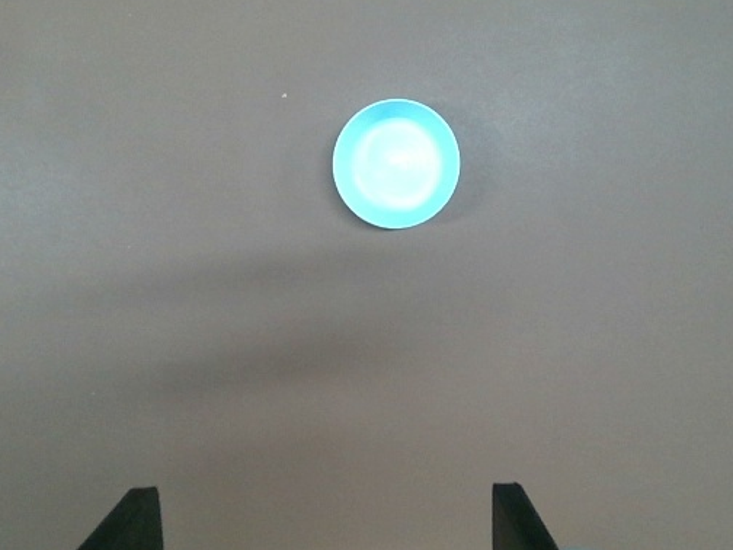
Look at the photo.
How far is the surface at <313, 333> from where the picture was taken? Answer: Depth: 24.2 inches.
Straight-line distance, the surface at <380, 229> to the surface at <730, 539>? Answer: I'd say 20.7 inches.
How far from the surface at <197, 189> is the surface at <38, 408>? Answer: They're about 12.9 inches apart.
